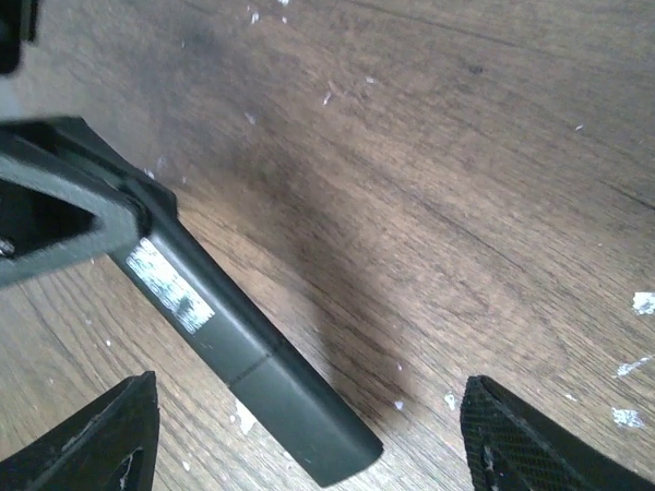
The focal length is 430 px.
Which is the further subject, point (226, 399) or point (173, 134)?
point (173, 134)

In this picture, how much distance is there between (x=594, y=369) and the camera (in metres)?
0.164

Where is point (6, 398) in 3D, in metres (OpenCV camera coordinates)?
(-0.265, 0.126, 0.341)

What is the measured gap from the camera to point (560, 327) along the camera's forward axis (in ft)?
0.556

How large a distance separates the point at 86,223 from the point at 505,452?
18.1cm

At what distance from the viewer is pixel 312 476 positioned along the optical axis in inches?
6.97

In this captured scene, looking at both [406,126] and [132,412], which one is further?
[406,126]

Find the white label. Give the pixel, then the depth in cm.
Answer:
(169, 294), 17.3 cm

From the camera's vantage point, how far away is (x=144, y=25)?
0.292 metres

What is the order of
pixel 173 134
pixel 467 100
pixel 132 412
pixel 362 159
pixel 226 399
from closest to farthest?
1. pixel 132 412
2. pixel 467 100
3. pixel 362 159
4. pixel 226 399
5. pixel 173 134

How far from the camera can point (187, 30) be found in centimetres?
27.3

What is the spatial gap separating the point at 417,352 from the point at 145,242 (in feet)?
0.416

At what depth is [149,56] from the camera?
0.946 ft

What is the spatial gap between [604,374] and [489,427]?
0.409 feet

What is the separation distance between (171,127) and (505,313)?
0.740ft

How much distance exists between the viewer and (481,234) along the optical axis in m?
0.185

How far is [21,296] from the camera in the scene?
34.0 centimetres

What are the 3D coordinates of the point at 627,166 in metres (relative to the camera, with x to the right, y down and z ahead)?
(0.114, -0.030, 0.163)
